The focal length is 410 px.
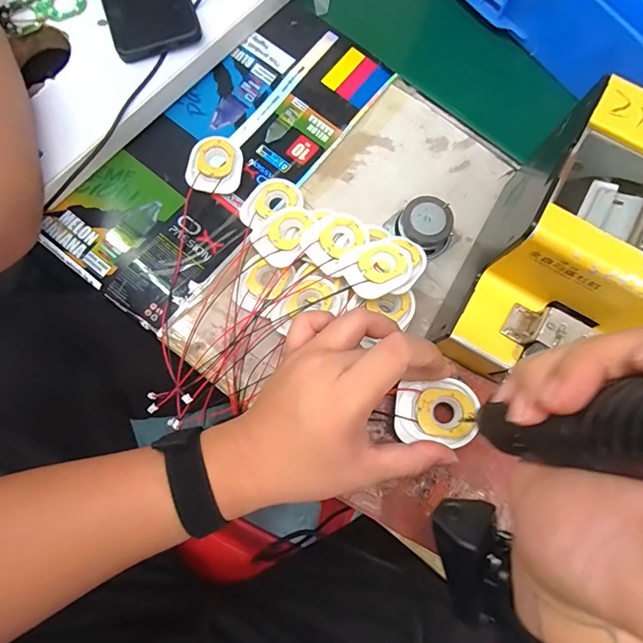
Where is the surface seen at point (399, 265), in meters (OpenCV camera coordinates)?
(0.065, -0.047, 0.343)

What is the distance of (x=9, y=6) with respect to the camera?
38.0 centimetres

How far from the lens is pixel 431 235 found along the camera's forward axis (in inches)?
14.24

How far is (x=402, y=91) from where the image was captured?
1.364 feet

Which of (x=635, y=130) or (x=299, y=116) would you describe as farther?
(x=299, y=116)

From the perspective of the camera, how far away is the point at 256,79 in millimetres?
415

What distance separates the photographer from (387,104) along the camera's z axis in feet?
1.339

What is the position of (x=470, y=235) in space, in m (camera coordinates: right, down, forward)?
(0.140, -0.081, 0.389)

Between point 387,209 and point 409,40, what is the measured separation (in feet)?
0.952

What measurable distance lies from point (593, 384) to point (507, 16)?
451mm

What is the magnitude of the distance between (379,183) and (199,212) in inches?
6.86

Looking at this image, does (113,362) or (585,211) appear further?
(113,362)

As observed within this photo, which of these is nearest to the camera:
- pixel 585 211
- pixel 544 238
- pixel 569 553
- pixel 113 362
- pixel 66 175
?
pixel 569 553

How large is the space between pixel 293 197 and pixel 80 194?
0.640 feet

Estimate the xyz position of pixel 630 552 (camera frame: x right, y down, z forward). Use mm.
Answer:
(90, 68, 121)

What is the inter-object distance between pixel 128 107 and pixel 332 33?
0.218 m

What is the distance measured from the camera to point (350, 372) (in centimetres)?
24.0

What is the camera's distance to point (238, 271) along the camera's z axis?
0.367 meters

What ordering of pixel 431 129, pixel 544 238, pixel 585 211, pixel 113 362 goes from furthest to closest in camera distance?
pixel 113 362 > pixel 431 129 > pixel 585 211 > pixel 544 238

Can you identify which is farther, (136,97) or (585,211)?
(136,97)

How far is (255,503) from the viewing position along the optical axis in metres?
0.251

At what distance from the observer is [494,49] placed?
1.703ft
